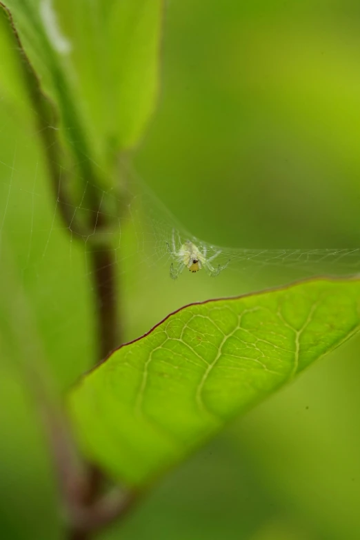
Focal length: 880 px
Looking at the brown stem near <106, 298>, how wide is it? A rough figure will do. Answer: 3 mm
